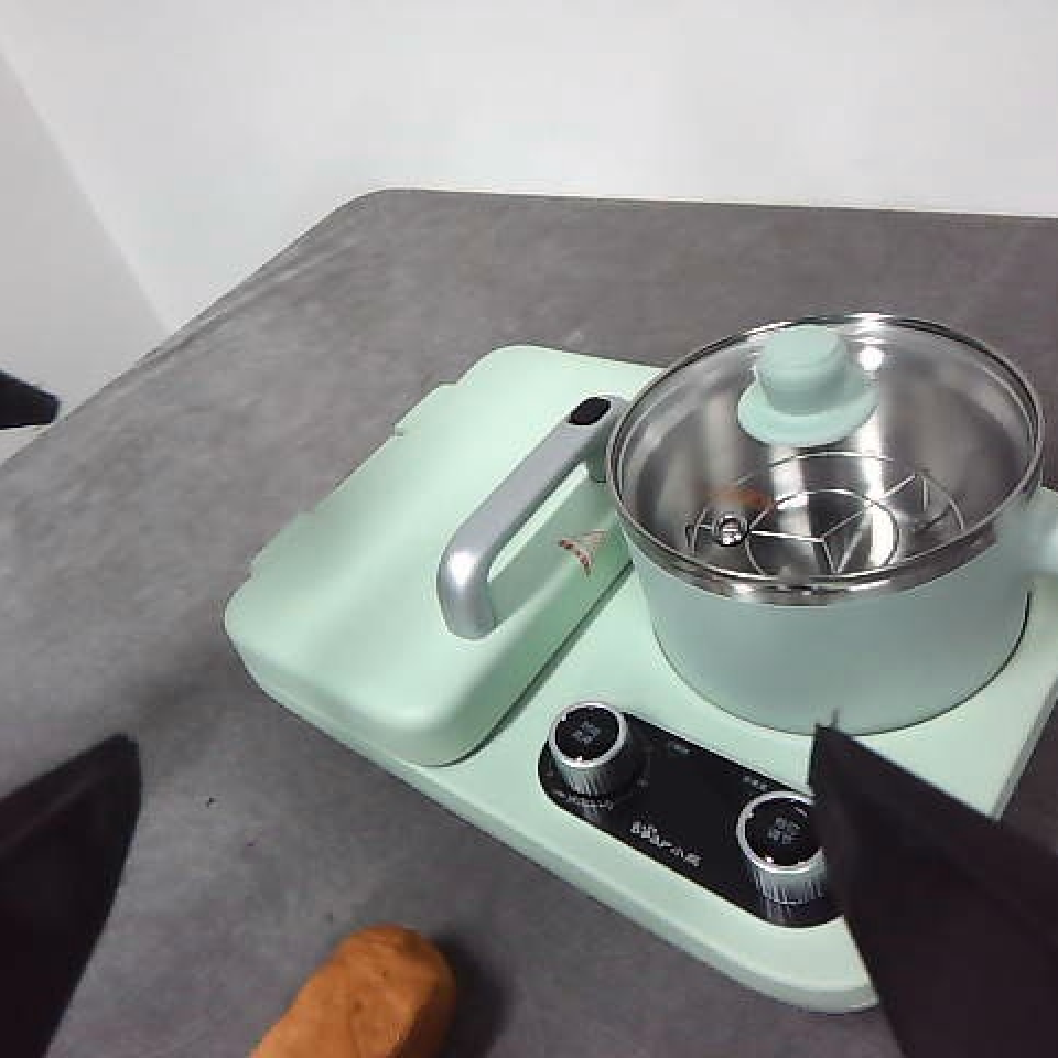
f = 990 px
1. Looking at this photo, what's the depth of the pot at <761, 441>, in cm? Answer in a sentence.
The camera is separated from the pot at <761, 441> by 40.1 cm.
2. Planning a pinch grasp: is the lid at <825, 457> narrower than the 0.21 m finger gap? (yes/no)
Yes.
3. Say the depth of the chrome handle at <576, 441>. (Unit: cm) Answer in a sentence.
In this image, the depth of the chrome handle at <576, 441> is roughly 45.6 cm.
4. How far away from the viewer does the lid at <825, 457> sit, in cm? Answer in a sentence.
Measured from the camera, the lid at <825, 457> is 37.9 cm away.
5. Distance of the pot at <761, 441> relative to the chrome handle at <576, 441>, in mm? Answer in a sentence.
Between the chrome handle at <576, 441> and the pot at <761, 441>, the distance is 88 mm.
